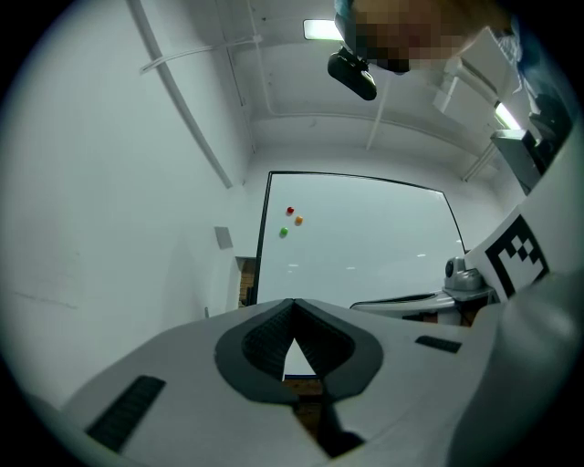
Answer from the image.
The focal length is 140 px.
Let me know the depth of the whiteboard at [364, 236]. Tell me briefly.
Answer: Maybe 0.53 meters.
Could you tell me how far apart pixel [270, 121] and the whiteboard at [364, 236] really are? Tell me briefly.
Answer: Best guess: 1.88 meters.
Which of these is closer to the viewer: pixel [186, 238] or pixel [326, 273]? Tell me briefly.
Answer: Pixel [326, 273] is closer to the camera.
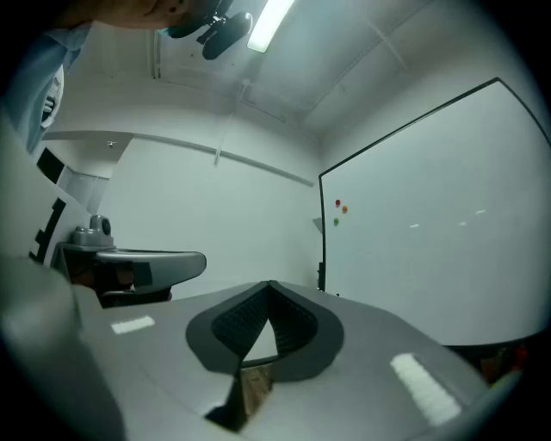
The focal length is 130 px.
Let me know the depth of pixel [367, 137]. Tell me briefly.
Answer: Maybe 1.16 meters.
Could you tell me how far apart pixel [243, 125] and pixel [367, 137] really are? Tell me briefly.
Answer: Best guess: 1.47 meters.
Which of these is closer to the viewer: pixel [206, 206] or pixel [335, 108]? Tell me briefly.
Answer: Pixel [206, 206] is closer to the camera.
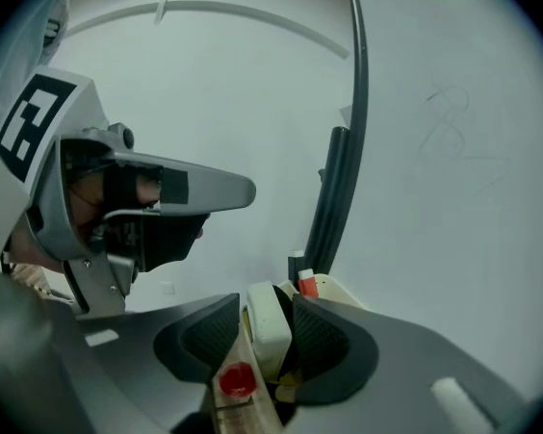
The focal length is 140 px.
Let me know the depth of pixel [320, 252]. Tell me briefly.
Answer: Maybe 0.17 meters.
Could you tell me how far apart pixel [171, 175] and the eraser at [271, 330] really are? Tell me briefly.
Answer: Best guess: 0.12 meters.
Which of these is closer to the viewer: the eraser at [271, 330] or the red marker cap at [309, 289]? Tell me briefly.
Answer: The eraser is closer to the camera.
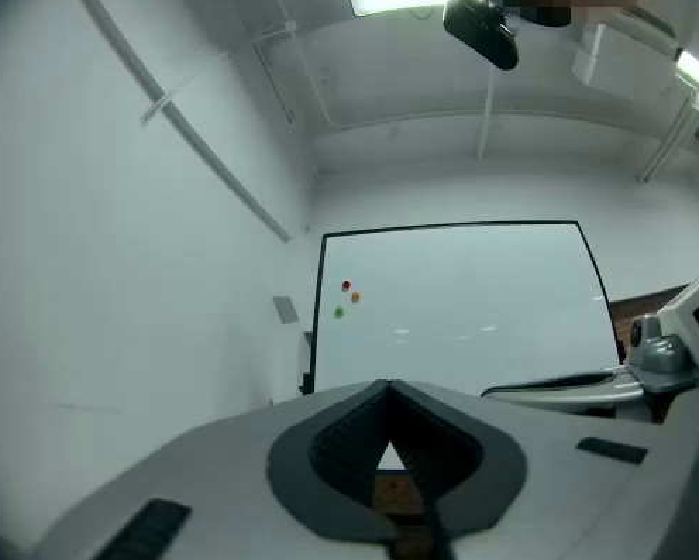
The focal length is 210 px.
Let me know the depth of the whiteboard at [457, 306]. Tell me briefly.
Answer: Maybe 0.66 meters.
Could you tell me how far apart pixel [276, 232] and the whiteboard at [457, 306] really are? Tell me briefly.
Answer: Best guess: 1.39 meters.
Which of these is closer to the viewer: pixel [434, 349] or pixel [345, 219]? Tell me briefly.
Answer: Pixel [434, 349] is closer to the camera.
